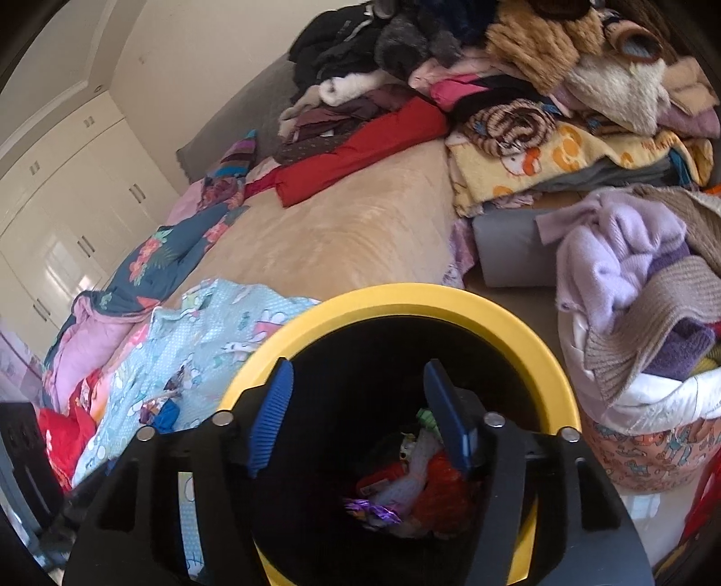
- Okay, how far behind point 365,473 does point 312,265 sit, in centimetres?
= 8.3
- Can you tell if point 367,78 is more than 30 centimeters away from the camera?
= yep
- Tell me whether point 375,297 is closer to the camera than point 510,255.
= yep
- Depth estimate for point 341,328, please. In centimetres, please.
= 24.9
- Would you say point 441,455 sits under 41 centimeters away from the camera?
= yep
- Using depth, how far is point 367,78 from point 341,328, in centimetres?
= 74.9
